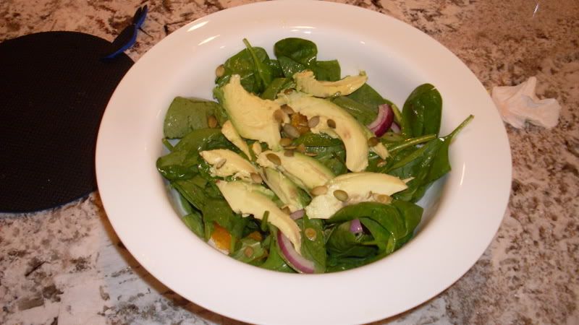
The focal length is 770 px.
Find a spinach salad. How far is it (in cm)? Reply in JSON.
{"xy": [302, 162], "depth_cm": 50.8}
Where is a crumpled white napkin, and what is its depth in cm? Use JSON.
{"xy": [525, 105], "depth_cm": 63.5}
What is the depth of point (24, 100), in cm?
63.4
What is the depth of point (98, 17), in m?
0.702
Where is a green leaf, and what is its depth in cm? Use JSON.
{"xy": [374, 214], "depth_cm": 48.7}
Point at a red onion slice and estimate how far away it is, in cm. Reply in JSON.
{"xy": [294, 256], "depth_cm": 48.8}
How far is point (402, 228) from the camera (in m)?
0.490
